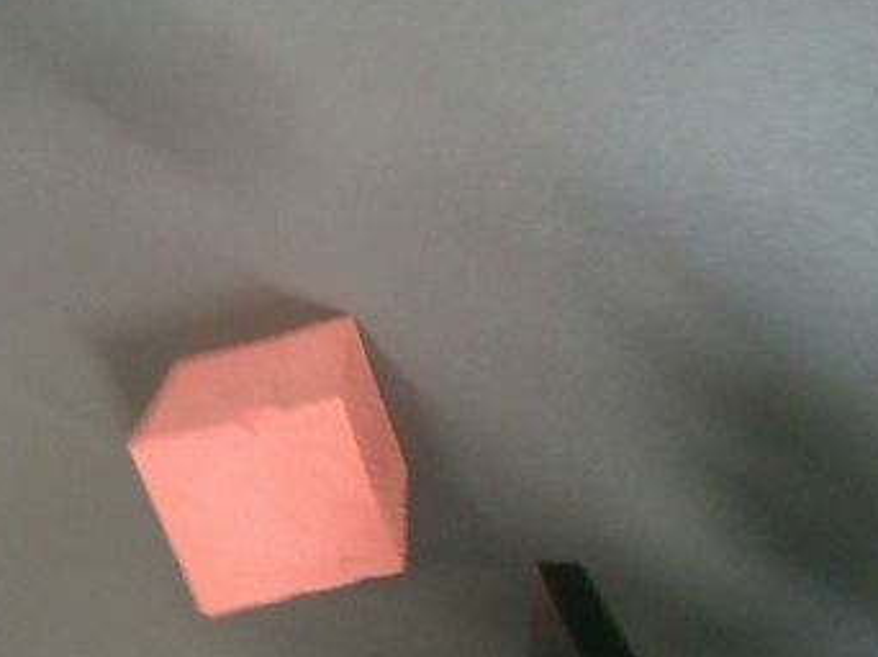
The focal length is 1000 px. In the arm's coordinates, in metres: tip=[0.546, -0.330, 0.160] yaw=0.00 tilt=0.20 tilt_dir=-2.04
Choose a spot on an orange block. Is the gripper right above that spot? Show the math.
Orange block: at (263, 447)
Spot straight below the gripper: (316, 302)
Error right in the image ≈ -0.010 m
Error up in the image ≈ -0.019 m
Image right, in the arm's axes = (cos(yaw), sin(yaw)) = (cos(0.00), sin(0.00)) = (1.000, 0.000)
Image up, in the arm's axes = (-sin(yaw), cos(yaw)) = (0.000, 1.000)
Move = error right * image right + error up * image up = -0.010 * (1.000, 0.000) + (-0.019) * (0.000, 1.000) = (-0.010, -0.019) m
Target = tip + move = (0.546, -0.330) + (-0.010, -0.019) = (0.536, -0.349) m
Distance to move = sqrt((-0.010)^2 + (-0.019)^2) = 0.021 m
Lined up (within 0.02 m)? 0.021 >= 0.02, so no
